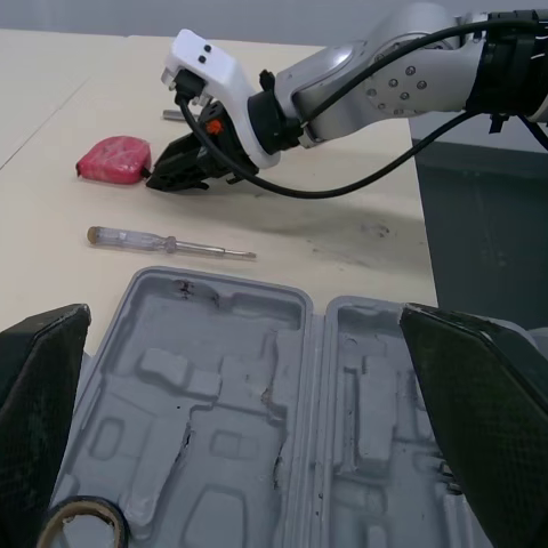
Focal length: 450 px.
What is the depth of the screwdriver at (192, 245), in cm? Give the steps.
True span ≈ 12.8 cm
Edge pixels: (87, 234), (252, 252)
Span in pixels = √((252 − 87)² + (252 − 234)²) = 166 px
Depth = focal length × true span / span in pixels = 450 × 12.8 / 166 = 34.7 cm
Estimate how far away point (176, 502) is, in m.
0.214
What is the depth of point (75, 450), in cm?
22.7
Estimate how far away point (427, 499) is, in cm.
20.7
